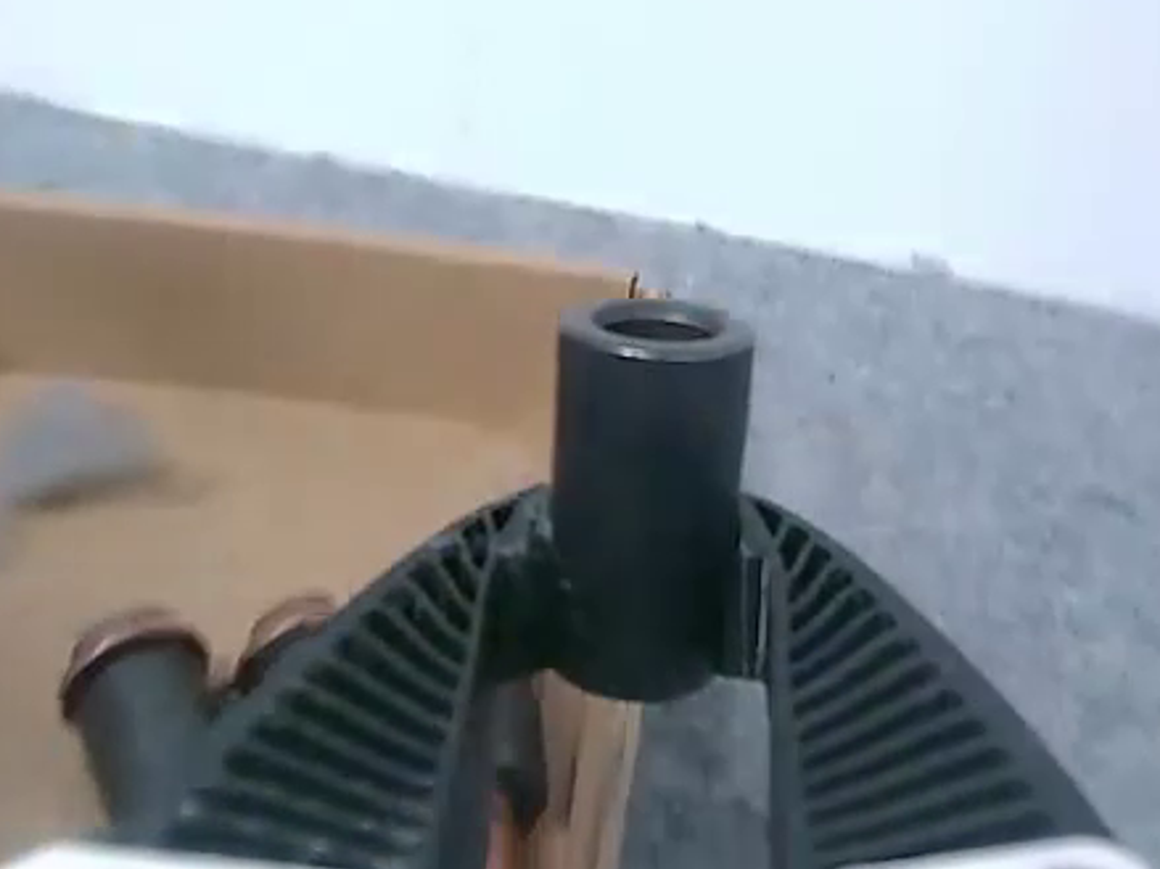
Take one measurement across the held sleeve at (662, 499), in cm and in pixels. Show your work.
Actual size ≈ 1.8 cm
Edge pixels: (550, 496), (738, 502)
Size in the image = √((738 − 550)² + (502 − 496)²) = 188 px
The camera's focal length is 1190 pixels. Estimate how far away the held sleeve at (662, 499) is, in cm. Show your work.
Depth = focal length × actual size / size in the image = 1190 × 1.8 / 188 = 11.4 cm
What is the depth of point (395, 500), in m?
0.241
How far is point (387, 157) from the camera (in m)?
0.384
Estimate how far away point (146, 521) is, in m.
0.229
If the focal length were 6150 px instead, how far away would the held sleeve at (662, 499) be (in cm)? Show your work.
Depth = focal length × actual size / size in the image = 6150 × 1.8 / 188 = 58.9 cm
